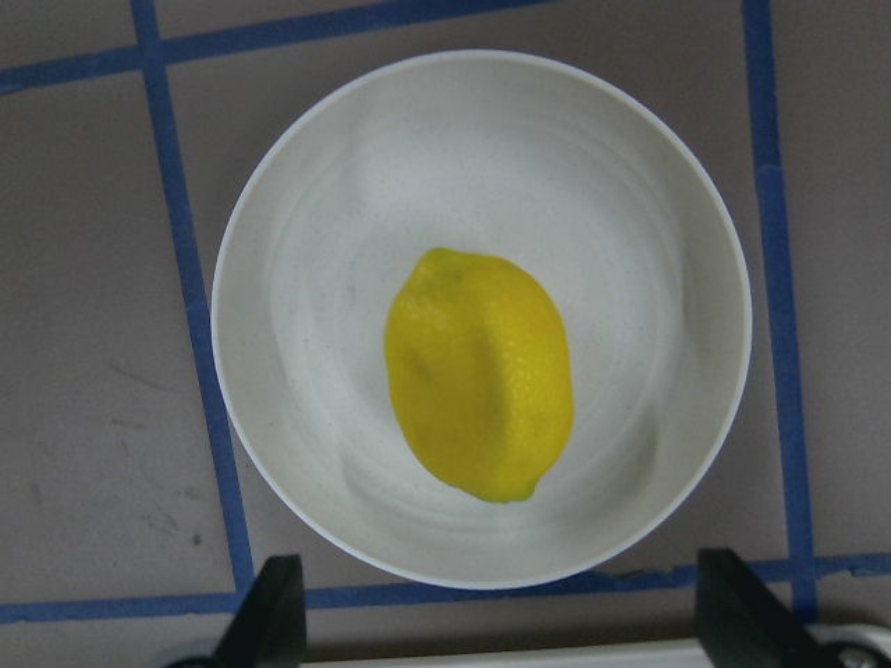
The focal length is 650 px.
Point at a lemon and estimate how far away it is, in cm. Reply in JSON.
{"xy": [475, 337], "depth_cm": 20.3}
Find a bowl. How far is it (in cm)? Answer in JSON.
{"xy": [511, 156], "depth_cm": 24.9}
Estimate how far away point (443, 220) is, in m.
0.256
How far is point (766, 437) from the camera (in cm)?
25.8
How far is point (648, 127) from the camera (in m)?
0.227
